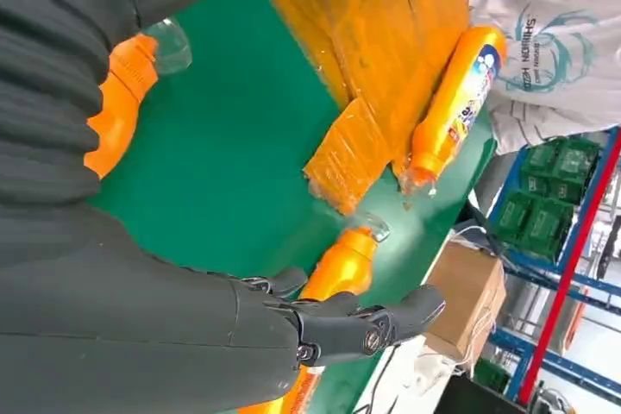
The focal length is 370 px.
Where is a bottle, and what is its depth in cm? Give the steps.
Pixel: (479, 53)
Edge pixels: (413, 188), (492, 28)
Size in the image = sqrt((492 - 413)^2 + (188 - 28)^2) = 178 px
Actual size: about 27.9 cm
Depth = focal length * actual size / size in the image = 370 * 27.9 / 178 = 58.0 cm
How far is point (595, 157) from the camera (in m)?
2.495
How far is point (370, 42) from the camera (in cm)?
46.5
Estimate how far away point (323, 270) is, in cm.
47.4
